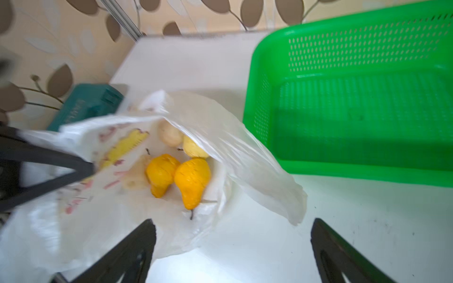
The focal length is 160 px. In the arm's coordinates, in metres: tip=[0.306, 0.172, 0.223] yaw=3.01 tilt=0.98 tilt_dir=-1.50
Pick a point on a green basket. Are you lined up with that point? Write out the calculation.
Green basket: pixel (343, 36)
Spot straight below the gripper: (266, 229)
Gap right in the picture ≈ 0.179 m
Gap up in the picture ≈ 0.298 m
Picture right, in the arm's axes = (cos(yaw), sin(yaw)) = (cos(3.01), sin(3.01)) = (-0.991, 0.131)
Picture up, in the arm's axes = (-sin(yaw), cos(yaw)) = (-0.131, -0.991)
Move = gap right * picture right + gap up * picture up = 0.179 * (-0.991, 0.131) + 0.298 * (-0.131, -0.991) = (-0.216, -0.272) m
New position = tip + move = (0.306, 0.172) + (-0.216, -0.272) = (0.090, -0.100) m
Length of the move = sqrt((-0.216)^2 + (-0.272)^2) = 0.347 m
Lined up (within 0.02 m)? 0.347 >= 0.02, so no
